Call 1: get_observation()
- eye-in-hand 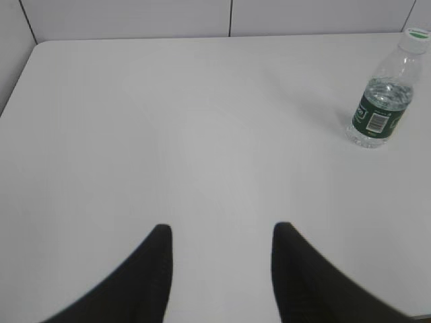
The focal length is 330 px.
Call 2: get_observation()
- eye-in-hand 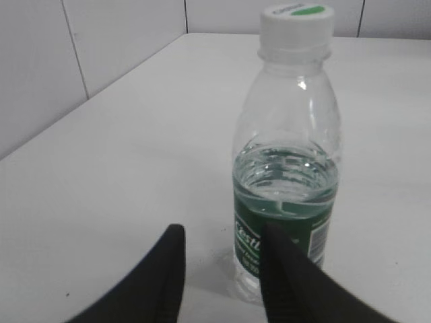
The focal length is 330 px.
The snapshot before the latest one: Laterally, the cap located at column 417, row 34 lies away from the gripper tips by 0.250 m to the right.
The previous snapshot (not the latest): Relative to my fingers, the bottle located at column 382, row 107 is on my right.
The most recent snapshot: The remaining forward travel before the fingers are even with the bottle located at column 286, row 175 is 0.064 m.
